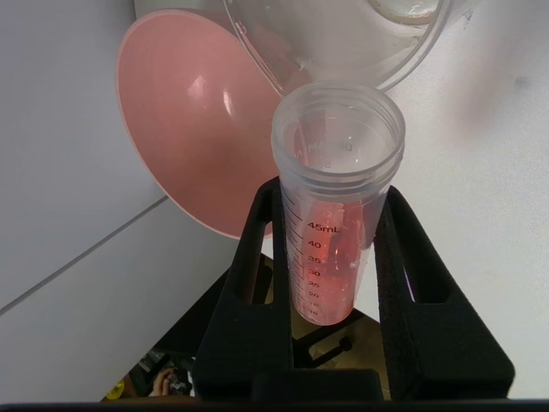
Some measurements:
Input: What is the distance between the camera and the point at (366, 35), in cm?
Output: 21.1 cm.
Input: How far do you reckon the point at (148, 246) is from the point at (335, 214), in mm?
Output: I'd say 410 mm.
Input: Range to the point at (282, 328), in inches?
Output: Close to 2.9 in.
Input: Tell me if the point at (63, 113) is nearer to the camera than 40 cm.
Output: yes
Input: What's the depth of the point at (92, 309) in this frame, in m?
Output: Roughly 0.435 m.
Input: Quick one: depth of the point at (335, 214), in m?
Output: It's roughly 0.099 m from the lens.
